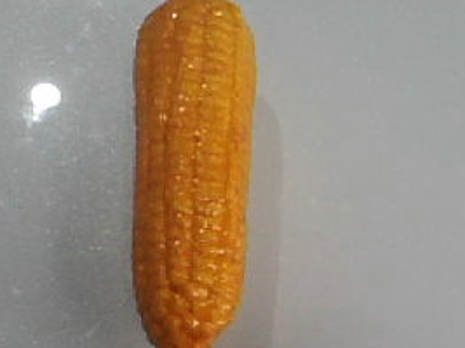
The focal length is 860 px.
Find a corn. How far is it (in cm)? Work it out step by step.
Position in the image: (194, 66)
Edge pixels: (137, 179), (248, 180)
Apparent size = sqrt((248 - 137)^2 + (180 - 179)^2) = 111 px
Physical size ≈ 3.8 cm
Distance from the camera = focal length * physical size / apparent size = 860 * 3.8 / 111 = 29.4 cm
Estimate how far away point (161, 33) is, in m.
0.306
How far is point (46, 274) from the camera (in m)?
0.317
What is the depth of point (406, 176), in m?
0.341
